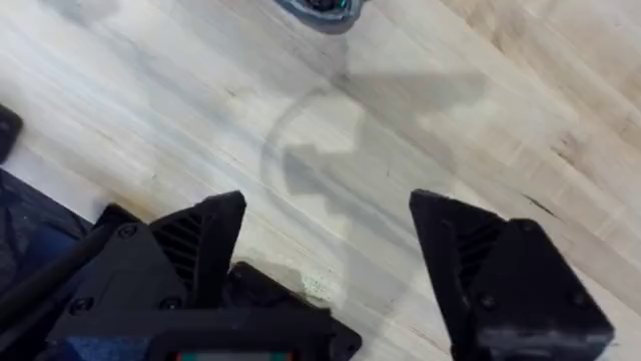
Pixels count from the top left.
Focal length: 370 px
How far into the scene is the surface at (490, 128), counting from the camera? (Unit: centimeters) Around 41.9 centimeters.
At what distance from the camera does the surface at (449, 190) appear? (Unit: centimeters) 43.9 centimeters.
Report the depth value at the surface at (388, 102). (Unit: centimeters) Its depth is about 41.3 centimeters.
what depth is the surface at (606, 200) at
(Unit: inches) Roughly 17.3 inches.
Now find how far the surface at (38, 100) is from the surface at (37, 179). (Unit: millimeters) Approximately 96 millimeters.
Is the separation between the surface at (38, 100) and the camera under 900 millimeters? Yes.
